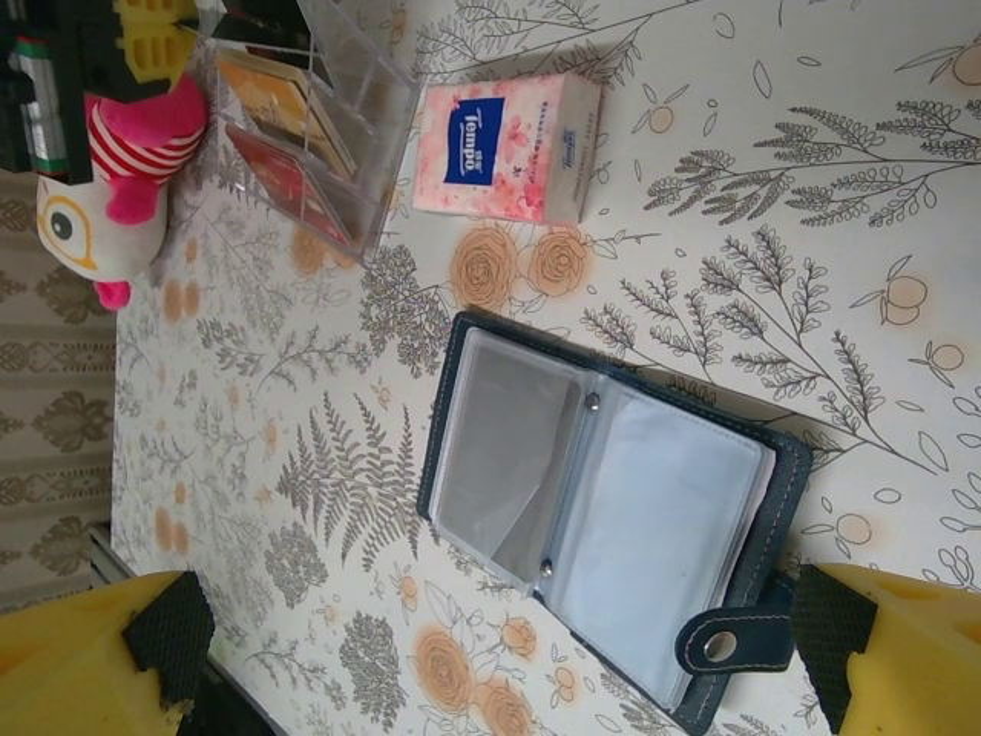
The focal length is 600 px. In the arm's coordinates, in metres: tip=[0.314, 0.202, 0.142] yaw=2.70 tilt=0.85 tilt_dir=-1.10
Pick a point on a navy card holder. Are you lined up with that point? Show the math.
Navy card holder: pixel (613, 506)
Where the gripper would land, going straight down: (756, 493)
Error right in the image ≈ -0.051 m
Error up in the image ≈ -0.010 m
Image right, in the arm's axes = (cos(yaw), sin(yaw)) = (cos(2.70), sin(2.70)) = (-0.904, 0.427)
Image up, in the arm's axes = (-sin(yaw), cos(yaw)) = (-0.427, -0.904)
Move = error right × image right + error up × image up = -0.051 × (-0.904, 0.427) + (-0.010) × (-0.427, -0.904) = (0.050, -0.013) m
New position = tip + move = (0.314, 0.202) + (0.050, -0.013) = (0.364, 0.189) m
Distance to move = √(0.050² + (-0.013)²) = 0.052 m
Lined up (within 0.02 m)? 0.052 ≥ 0.02, so no
